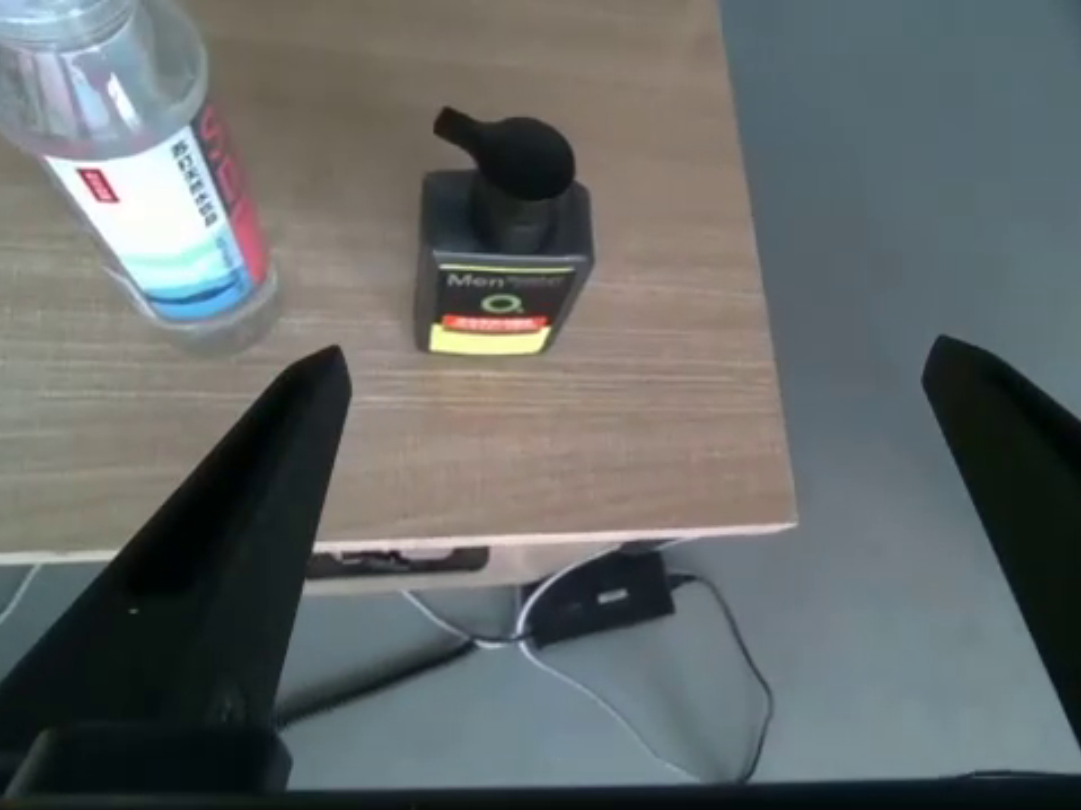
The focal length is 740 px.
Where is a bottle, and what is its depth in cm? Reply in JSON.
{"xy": [77, 68], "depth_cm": 17.0}
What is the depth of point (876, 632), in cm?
117.1
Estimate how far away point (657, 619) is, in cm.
109.3
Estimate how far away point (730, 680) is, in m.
1.101
